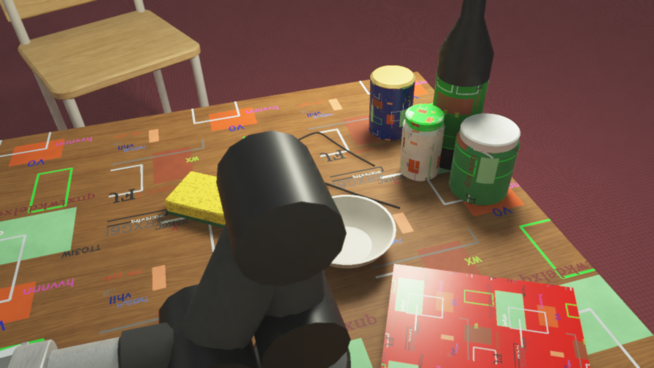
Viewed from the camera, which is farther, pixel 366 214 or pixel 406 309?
pixel 366 214

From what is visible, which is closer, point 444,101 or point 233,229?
point 233,229

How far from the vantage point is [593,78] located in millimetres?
2253

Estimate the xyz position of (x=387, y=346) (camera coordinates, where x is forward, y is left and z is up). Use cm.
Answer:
(54.8, -6.4, -17.4)

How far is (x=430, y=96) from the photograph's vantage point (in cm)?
99.9

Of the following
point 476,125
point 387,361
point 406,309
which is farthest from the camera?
point 476,125

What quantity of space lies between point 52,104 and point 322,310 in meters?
1.629

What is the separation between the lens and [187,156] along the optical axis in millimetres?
868

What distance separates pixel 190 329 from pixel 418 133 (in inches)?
17.43

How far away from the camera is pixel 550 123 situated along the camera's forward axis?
6.548ft

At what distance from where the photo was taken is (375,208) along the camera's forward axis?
27.99 inches

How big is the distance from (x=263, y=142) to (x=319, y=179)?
2.06 inches

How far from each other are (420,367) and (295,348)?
0.158 metres

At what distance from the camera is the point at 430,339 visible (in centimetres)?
55.3

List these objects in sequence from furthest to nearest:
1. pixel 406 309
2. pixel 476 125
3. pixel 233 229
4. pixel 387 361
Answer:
pixel 476 125 → pixel 406 309 → pixel 387 361 → pixel 233 229

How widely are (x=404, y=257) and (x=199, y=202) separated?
0.985 feet

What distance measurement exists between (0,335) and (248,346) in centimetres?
35.5

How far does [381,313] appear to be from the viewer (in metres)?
0.615

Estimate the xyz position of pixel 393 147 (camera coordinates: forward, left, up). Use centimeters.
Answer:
(87.3, -11.4, 6.3)

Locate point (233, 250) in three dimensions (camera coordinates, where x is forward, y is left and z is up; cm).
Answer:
(35.3, 6.4, -4.6)

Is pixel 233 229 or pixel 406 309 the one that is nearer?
pixel 233 229

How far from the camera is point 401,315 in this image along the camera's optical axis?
22.74 inches

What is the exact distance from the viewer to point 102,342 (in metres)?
0.446
